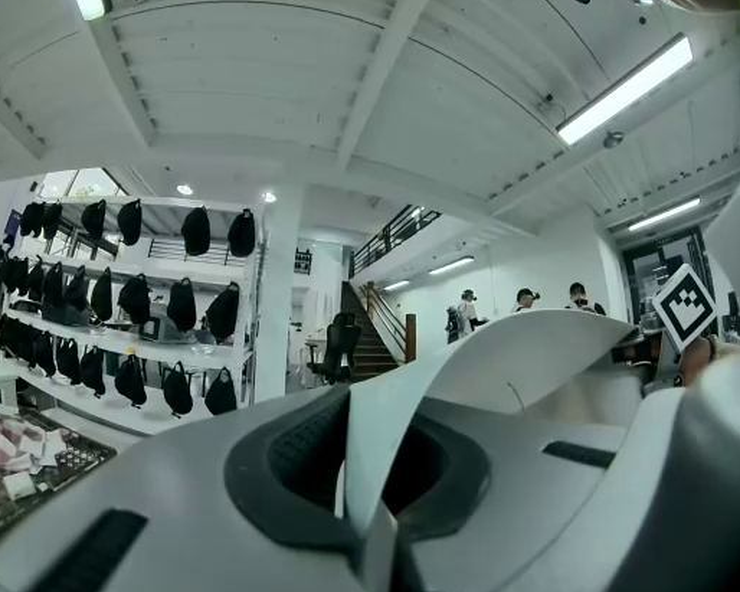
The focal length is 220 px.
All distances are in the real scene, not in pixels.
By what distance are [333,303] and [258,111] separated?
2.92 metres

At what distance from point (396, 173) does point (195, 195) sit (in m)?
5.25

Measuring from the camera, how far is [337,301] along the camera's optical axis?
364.3 cm

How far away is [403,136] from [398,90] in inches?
18.15

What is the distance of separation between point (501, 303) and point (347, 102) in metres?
3.75

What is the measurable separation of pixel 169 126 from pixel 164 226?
41.74 inches

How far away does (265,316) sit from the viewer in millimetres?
1411

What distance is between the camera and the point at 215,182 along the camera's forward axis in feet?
12.45

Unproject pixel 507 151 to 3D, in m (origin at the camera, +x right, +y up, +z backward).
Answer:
(1.372, 1.356, -1.707)

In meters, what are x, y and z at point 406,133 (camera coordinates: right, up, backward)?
(0.353, 1.399, -1.606)

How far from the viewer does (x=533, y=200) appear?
2.46m

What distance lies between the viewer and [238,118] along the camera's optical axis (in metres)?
1.29

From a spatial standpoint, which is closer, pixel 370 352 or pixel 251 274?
pixel 251 274

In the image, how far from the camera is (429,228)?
3.71 meters

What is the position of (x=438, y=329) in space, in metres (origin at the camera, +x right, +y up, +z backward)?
(1.591, -0.773, -5.009)

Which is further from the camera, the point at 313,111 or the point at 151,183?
the point at 151,183

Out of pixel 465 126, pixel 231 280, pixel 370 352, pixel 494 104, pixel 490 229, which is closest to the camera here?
pixel 231 280

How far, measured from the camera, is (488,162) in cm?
188.6

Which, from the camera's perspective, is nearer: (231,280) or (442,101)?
(231,280)

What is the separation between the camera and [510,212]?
8.991 feet

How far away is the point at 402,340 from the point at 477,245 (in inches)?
95.88

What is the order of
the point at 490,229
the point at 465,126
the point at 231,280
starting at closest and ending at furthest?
the point at 231,280 < the point at 465,126 < the point at 490,229

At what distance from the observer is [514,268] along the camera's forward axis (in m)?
3.42
